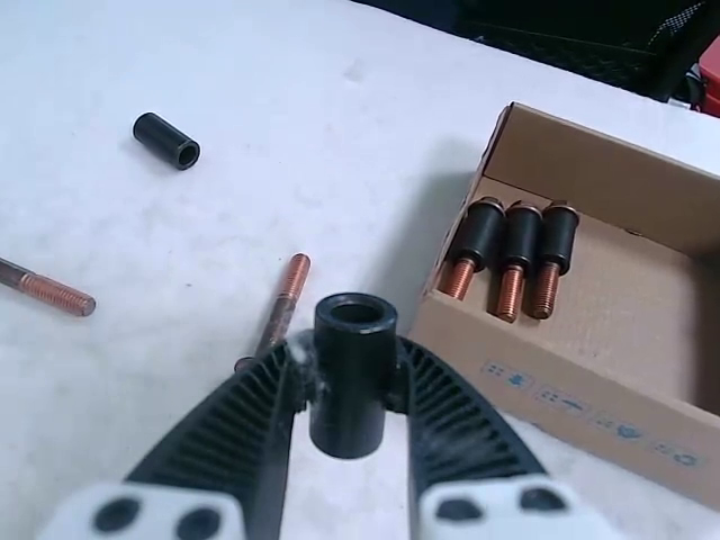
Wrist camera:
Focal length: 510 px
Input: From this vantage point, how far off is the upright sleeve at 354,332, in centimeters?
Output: 12
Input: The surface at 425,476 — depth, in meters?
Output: 0.09
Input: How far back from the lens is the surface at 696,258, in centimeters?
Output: 27
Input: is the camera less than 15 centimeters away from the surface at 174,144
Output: No
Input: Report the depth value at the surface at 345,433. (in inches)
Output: 5
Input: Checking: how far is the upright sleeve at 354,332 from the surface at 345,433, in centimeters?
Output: 3
